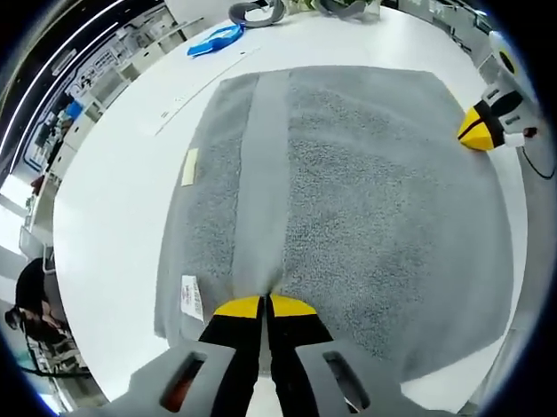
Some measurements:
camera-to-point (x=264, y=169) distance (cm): 15
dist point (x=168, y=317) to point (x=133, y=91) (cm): 66
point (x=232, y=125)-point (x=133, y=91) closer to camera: point (x=232, y=125)
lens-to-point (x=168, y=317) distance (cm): 13
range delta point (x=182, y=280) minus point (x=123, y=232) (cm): -4
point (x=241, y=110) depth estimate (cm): 19
